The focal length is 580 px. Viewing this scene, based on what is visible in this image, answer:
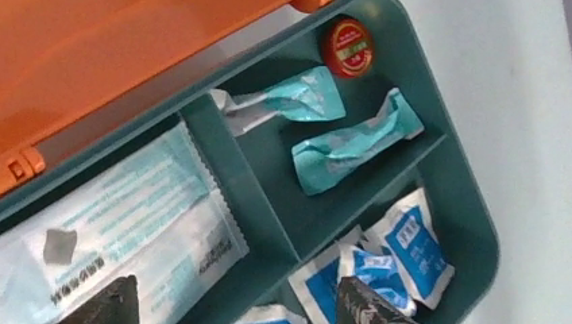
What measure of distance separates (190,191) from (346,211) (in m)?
0.069

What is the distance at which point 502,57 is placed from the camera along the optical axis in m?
0.531

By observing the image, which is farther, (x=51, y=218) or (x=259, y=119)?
(x=259, y=119)

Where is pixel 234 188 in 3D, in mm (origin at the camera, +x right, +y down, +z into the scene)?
(-20, 10, 221)

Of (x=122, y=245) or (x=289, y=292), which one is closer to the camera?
(x=122, y=245)

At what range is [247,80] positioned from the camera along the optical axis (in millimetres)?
239

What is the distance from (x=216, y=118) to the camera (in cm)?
20.9

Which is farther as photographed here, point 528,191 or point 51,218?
point 528,191

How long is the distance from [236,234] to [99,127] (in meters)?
0.068

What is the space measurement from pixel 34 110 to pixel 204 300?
0.294ft

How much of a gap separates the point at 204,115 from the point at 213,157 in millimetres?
17

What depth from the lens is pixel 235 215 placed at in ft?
0.743

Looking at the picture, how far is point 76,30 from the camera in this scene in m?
0.207

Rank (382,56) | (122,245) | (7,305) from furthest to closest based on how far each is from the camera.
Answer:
(382,56) → (122,245) → (7,305)

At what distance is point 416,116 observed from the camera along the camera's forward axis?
0.930ft

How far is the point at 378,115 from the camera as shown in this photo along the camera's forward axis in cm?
27.7

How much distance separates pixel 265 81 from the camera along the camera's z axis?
0.246 m

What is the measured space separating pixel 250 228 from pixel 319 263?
1.73 inches

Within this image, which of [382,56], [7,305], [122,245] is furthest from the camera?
[382,56]

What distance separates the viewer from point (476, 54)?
20.12 inches

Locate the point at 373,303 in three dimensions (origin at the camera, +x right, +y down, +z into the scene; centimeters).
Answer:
(1.8, 3.0, 12.1)

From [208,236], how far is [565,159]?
1.546 feet

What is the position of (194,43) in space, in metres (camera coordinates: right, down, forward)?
(-0.033, -0.042, 0.213)
